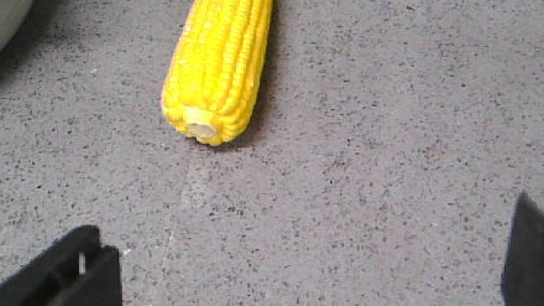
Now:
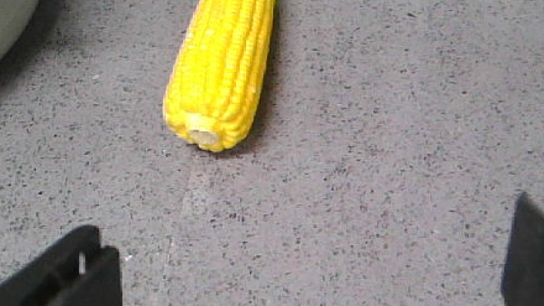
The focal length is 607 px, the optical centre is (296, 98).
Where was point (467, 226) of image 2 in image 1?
[466, 218]
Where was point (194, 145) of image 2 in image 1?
[193, 139]
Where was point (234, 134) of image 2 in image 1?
[232, 127]
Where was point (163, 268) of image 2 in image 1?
[162, 261]
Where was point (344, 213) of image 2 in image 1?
[343, 206]
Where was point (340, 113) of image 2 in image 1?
[339, 106]
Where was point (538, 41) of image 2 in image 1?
[537, 34]
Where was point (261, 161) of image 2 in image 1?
[260, 155]
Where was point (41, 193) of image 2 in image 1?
[39, 187]
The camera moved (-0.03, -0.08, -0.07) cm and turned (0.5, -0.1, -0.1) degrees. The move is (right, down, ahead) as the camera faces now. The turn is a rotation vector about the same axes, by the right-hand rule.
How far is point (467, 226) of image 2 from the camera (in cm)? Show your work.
In image 1: (466, 218)
Lens distortion: small
Corrected for the turn = (466, 218) rotated by (-0.5, 0.1, 0.1) degrees = (467, 224)
Parallax in y = 224 - 226 = -2 px, too small to triangulate
Depth by eye: about 31.1 cm
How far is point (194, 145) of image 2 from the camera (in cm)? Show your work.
In image 1: (193, 139)
Lens distortion: small
Corrected for the turn = (193, 139) rotated by (-0.5, 0.1, 0.1) degrees = (194, 144)
Parallax in y = 144 - 145 = -1 px, too small to triangulate
Depth by eye: about 35.6 cm
